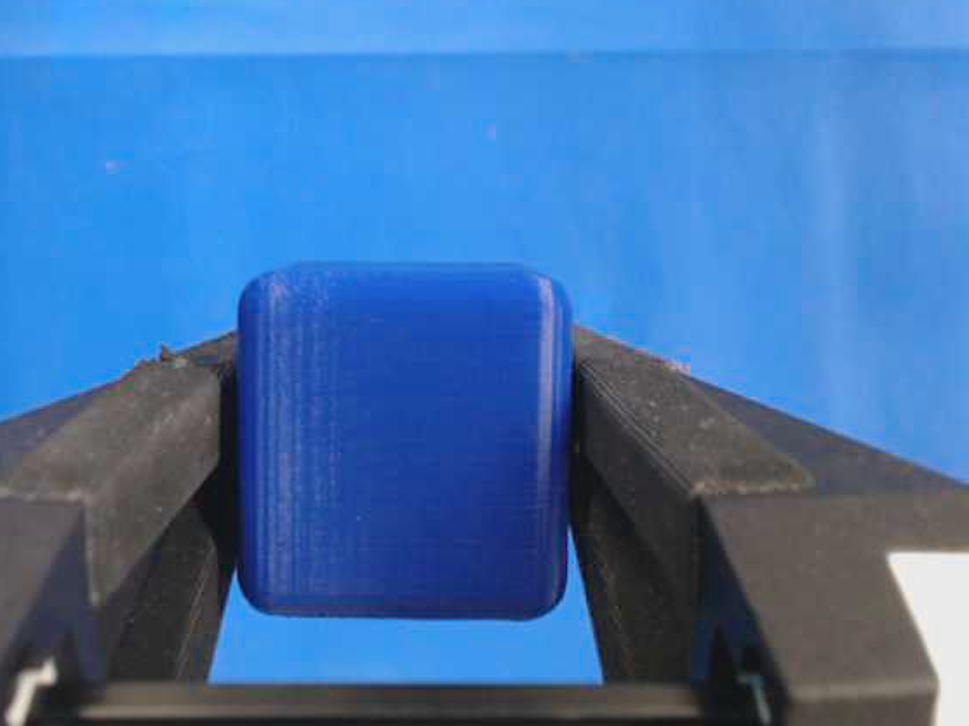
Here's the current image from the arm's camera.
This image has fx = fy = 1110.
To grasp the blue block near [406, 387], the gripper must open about 3.8 centimetres.
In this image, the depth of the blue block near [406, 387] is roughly 12.6 centimetres.
